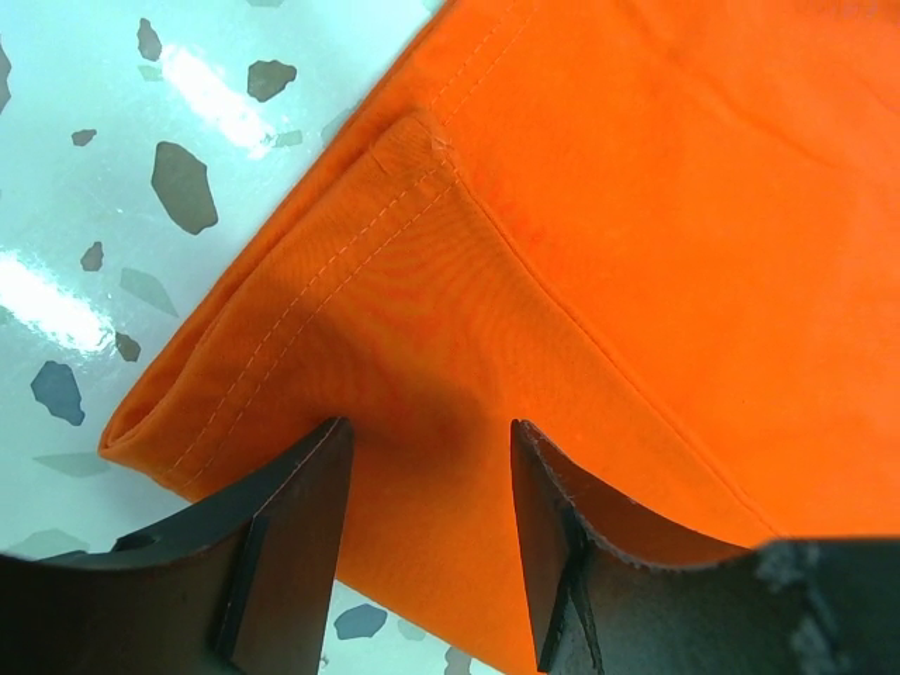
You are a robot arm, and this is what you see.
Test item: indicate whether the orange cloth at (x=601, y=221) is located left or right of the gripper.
right
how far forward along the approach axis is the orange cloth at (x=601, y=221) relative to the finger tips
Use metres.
0.058m
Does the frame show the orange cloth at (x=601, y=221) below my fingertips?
no
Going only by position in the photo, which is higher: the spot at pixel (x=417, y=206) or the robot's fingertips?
the spot at pixel (x=417, y=206)
